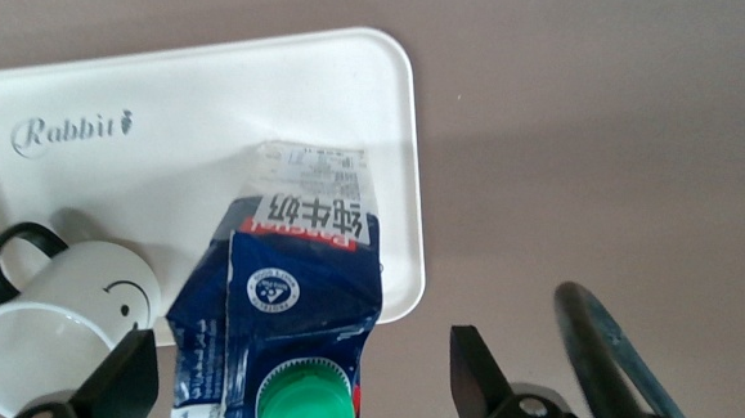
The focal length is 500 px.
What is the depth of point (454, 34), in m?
0.325
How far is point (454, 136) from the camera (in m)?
0.348
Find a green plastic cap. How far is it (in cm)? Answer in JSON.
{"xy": [305, 416], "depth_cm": 15.9}
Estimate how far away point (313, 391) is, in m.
0.160
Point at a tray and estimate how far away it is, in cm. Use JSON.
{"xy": [125, 151], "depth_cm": 34.0}
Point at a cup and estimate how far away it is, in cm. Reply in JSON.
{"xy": [34, 347], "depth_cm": 32.4}
